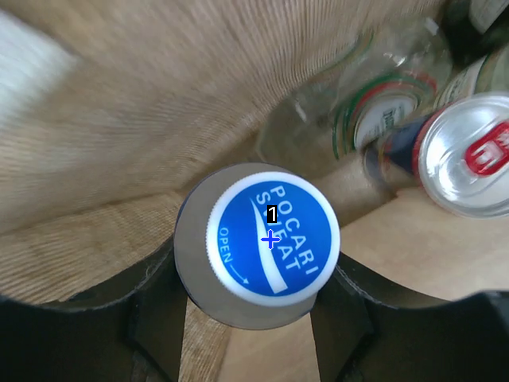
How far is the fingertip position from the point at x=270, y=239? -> 8.3 centimeters.
